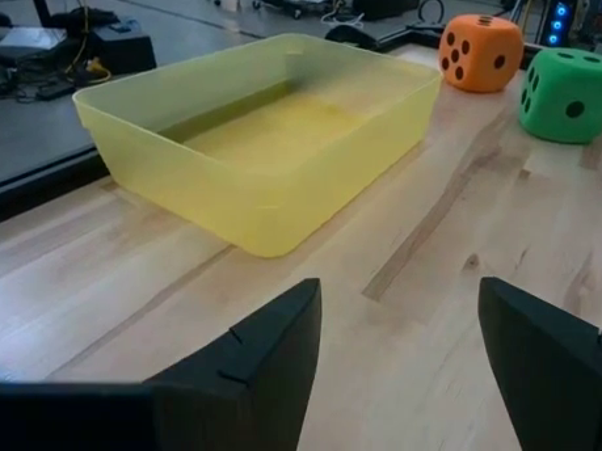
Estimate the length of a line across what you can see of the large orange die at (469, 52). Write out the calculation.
Physical span ~ 10.6 cm
Opposite edges: (439, 49), (521, 58)
Span in the image = sqrt((521 - 439)**2 + (58 - 49)**2) = 82 px
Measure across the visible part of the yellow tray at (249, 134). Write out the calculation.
Physical span ~ 26.3 cm
Opposite edges: (126, 187), (433, 103)
Span in the image = sqrt((433 - 126)**2 + (187 - 103)**2) = 318 px
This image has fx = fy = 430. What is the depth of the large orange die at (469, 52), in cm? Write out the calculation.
Depth = focal length * physical span / span in the image = 430 * 10.6 / 82 = 55.6 cm
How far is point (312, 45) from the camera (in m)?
0.447
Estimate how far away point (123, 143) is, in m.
0.277
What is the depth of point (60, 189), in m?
0.307
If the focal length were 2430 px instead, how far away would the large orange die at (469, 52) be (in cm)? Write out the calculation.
Depth = focal length * physical span / span in the image = 2430 * 10.6 / 82 = 314.1 cm
